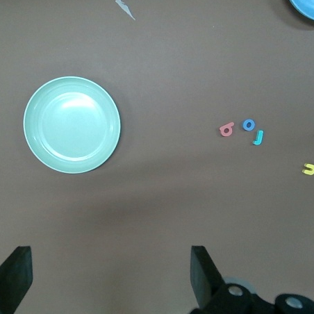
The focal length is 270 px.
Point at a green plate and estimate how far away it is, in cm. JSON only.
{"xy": [72, 124], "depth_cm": 56.7}
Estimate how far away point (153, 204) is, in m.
0.600
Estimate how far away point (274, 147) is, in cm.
58.8
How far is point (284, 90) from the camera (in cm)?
57.1
